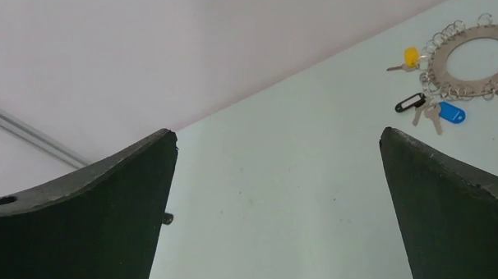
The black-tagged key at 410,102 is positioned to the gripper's right.
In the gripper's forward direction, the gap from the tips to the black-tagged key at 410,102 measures 25.1cm.
